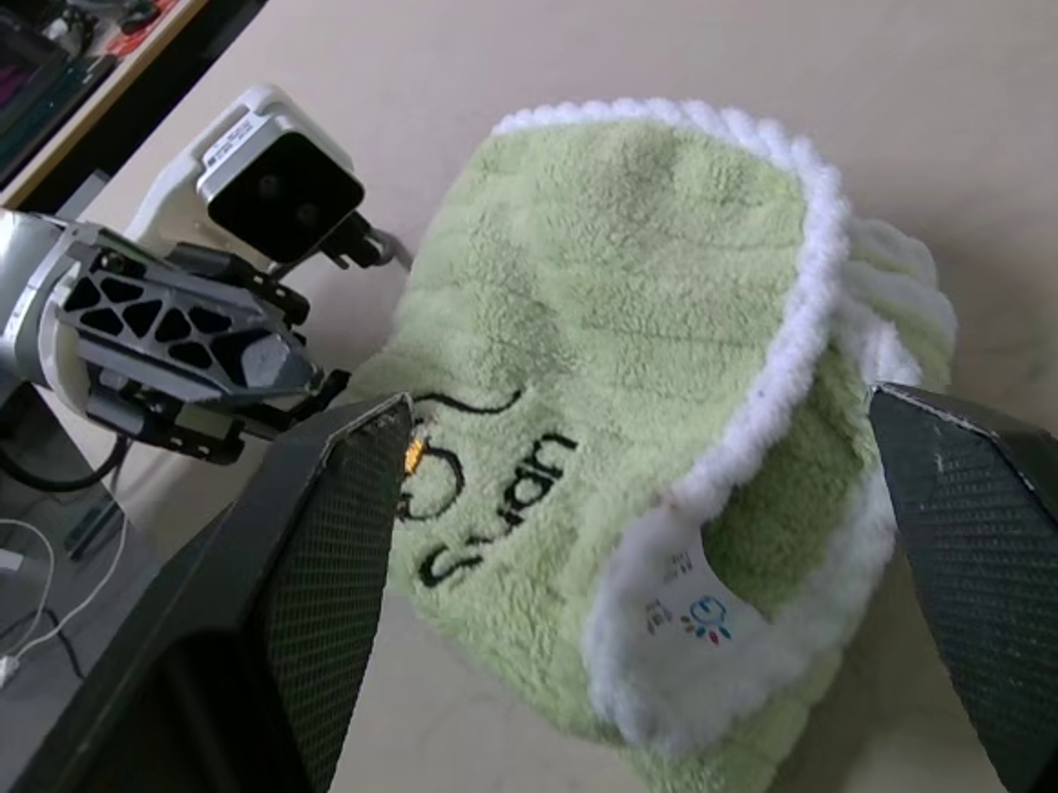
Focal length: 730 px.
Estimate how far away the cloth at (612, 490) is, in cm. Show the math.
Actual size ~ 12.5 cm
Edges: (512, 684), (792, 143)
Apparent size = sqrt((792 - 512)**2 + (684 - 143)**2) = 609 px
Distance = focal length * actual size / apparent size = 730 * 12.5 / 609 = 15.0 cm
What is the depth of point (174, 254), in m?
0.220
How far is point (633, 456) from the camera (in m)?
0.142
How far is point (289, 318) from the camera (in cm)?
23.6
